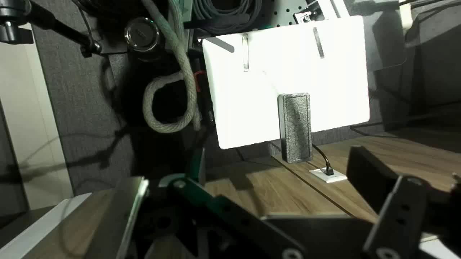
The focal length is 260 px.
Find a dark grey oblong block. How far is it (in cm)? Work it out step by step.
Position in the image: (295, 126)
Edges: (293, 94), (297, 162)
Apparent size = √((297 − 293)² + (162 − 94)²) = 68 px
Real size ≈ 12.7 cm
Depth = focal length × real size / apparent size = 260 × 12.7 / 68 = 48.6 cm
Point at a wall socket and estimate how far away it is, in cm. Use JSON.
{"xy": [328, 175], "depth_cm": 99.5}
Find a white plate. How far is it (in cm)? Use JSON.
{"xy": [248, 118], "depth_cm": 48.4}
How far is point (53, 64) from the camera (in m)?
1.194
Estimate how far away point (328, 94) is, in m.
0.496
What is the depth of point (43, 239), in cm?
85.1
